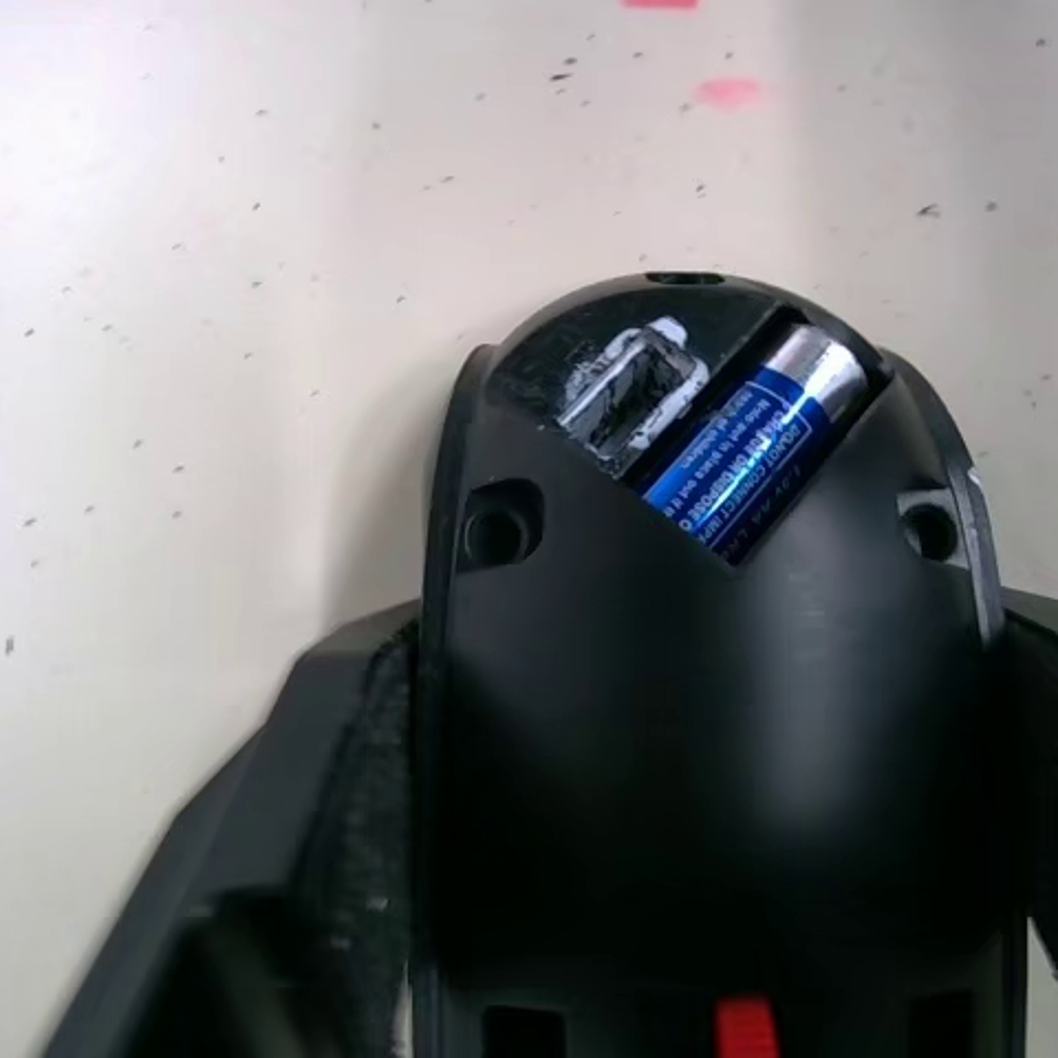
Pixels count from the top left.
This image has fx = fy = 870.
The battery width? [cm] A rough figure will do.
1cm
